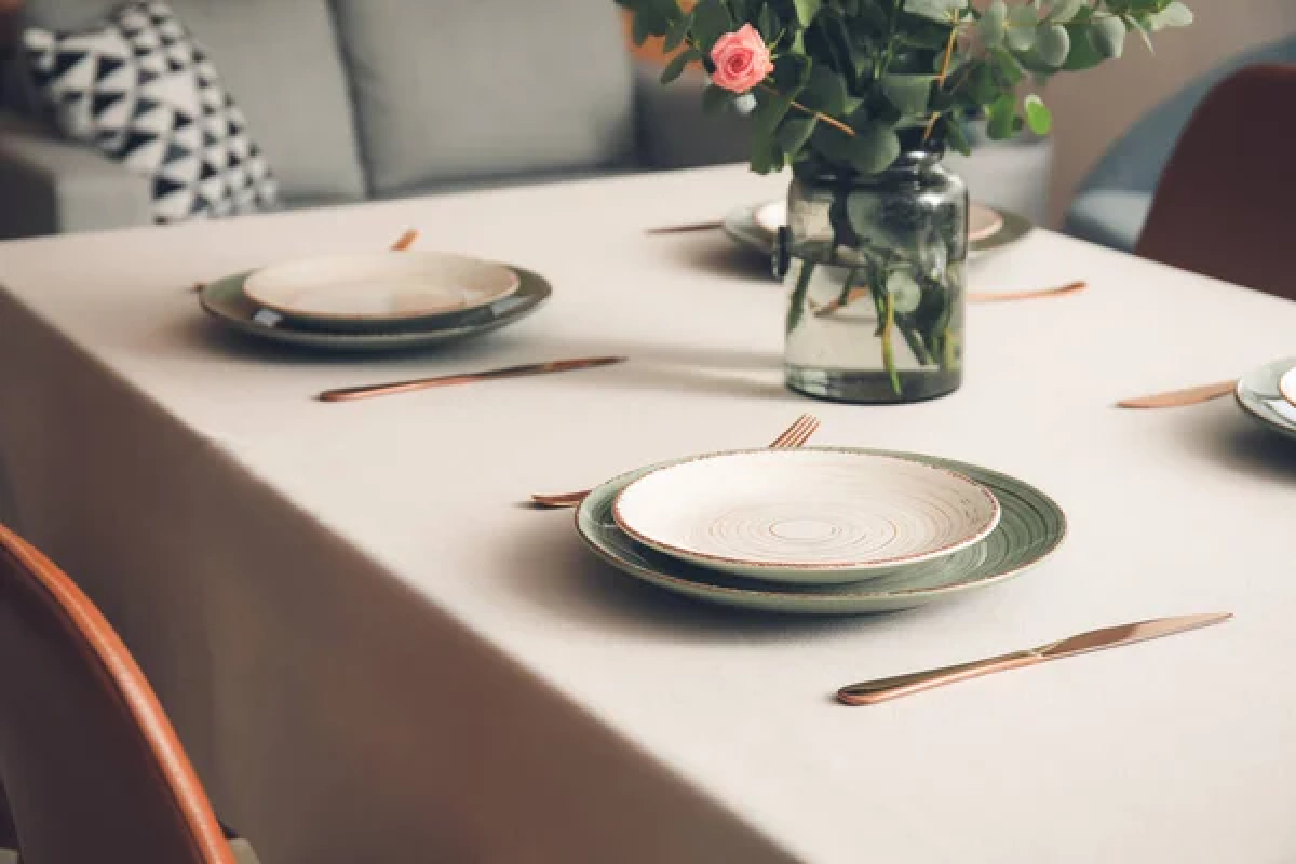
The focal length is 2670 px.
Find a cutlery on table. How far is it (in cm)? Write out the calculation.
Pixel: (1024, 659)
Endpoints: (839, 698), (1227, 612)
Size in the image = sqrt((1227 - 839)^2 + (698 - 612)^2) = 397 px
True size ≈ 19.4 cm
Distance from the camera = focal length * true size / size in the image = 2670 * 19.4 / 397 = 130.5 cm
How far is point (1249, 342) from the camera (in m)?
1.930
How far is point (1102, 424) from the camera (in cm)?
170.6
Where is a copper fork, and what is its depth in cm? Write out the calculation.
Pixel: (776, 443)
Endpoints: (536, 504), (817, 426)
Size in the image = sqrt((817 - 536)^2 + (504 - 426)^2) = 292 px
True size ≈ 18.3 cm
Distance from the camera = focal length * true size / size in the image = 2670 * 18.3 / 292 = 167.3 cm
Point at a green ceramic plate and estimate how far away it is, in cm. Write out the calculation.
Pixel: (862, 597)
Endpoints: (608, 562), (1061, 541)
Size in the image = sqrt((1061 - 608)^2 + (562 - 541)^2) = 453 px
True size ≈ 24.0 cm
Distance from the camera = focal length * true size / size in the image = 2670 * 24.0 / 453 = 141.5 cm
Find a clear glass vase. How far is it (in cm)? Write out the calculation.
Pixel: (875, 284)
Endpoints: (860, 400), (901, 154)
Size in the image = sqrt((901 - 860)^2 + (400 - 154)^2) = 249 px
True size ≈ 16.2 cm
Distance from the camera = focal length * true size / size in the image = 2670 * 16.2 / 249 = 173.7 cm
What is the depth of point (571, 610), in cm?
140.0
